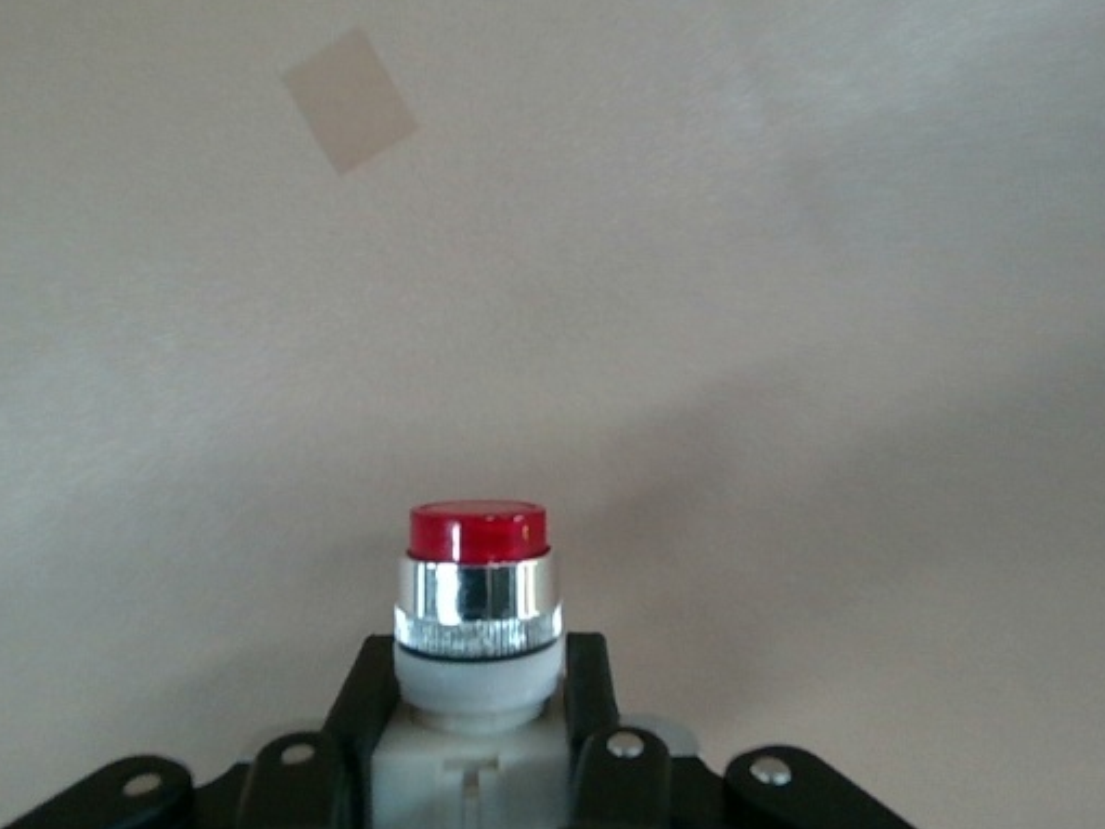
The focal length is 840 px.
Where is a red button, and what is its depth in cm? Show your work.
Location: (451, 531)
Edges: (410, 532), (544, 532)
Size in the image = 544 − 410 = 134 px
Real size ≈ 2.2 cm
Depth = focal length × real size / size in the image = 840 × 2.2 / 134 = 13.8 cm
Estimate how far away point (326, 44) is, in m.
0.201
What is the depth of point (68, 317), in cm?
20.8
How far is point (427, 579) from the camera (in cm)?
13.6
